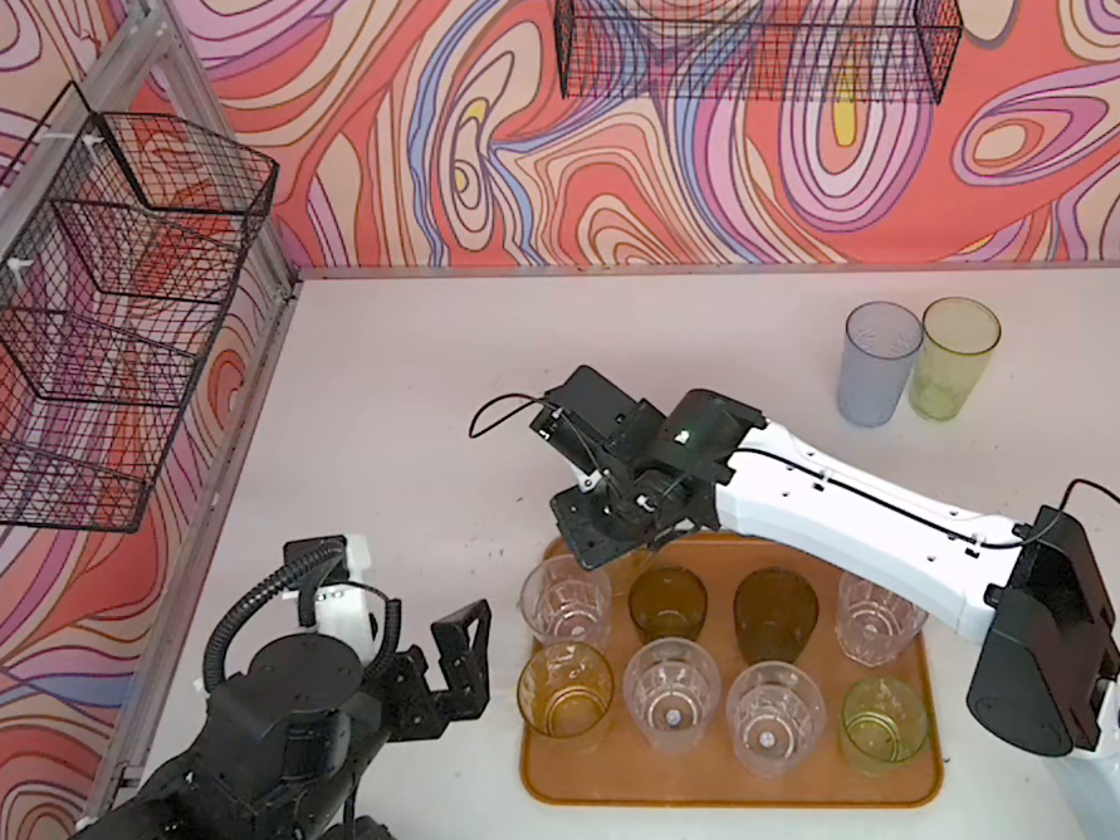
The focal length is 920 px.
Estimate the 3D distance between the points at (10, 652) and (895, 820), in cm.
77.1
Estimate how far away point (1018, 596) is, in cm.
50.0
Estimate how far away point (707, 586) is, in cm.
85.7
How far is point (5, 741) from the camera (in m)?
0.75
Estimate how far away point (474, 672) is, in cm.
60.4
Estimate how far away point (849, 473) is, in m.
0.57
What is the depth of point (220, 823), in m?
0.48
